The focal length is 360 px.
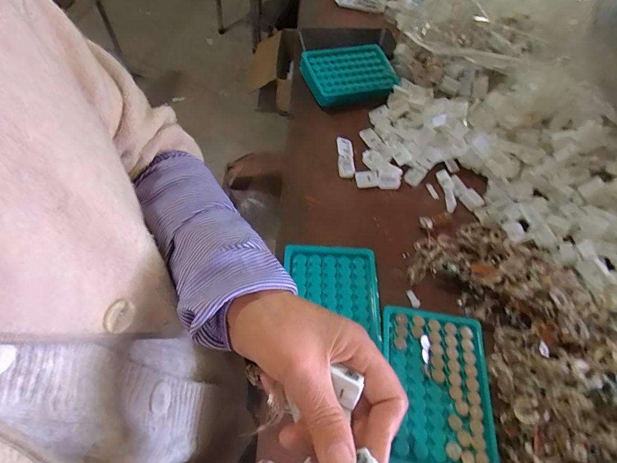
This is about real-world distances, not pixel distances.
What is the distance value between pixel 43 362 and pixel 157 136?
0.210m

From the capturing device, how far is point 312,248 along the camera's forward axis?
1.283 feet

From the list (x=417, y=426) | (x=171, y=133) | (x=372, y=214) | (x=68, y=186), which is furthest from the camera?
(x=372, y=214)

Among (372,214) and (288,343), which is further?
(372,214)

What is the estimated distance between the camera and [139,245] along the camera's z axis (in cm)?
24.7

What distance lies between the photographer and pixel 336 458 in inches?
7.56

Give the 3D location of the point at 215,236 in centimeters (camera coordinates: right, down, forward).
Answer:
(-6.9, 0.4, 26.9)

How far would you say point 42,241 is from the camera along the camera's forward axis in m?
0.200

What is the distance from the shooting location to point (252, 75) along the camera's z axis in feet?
5.762

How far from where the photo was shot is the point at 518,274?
1.226 feet

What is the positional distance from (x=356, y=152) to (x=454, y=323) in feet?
0.831

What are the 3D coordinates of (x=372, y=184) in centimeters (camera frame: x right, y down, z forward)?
(8.1, -5.9, 45.7)

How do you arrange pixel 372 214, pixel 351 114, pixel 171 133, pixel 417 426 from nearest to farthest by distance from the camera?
1. pixel 417 426
2. pixel 171 133
3. pixel 372 214
4. pixel 351 114

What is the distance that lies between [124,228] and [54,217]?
4.0 centimetres

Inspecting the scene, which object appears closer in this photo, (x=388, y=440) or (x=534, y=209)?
(x=388, y=440)

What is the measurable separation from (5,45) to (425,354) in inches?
14.58

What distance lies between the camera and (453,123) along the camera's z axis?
479 millimetres

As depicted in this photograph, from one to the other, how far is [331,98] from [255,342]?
40.5 cm

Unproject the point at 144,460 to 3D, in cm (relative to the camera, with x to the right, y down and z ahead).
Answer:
(-11.3, 15.8, 24.8)

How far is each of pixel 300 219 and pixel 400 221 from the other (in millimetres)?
123

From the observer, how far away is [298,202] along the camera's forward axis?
43.9cm

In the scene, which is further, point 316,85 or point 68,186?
point 316,85

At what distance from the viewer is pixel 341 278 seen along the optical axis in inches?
14.93
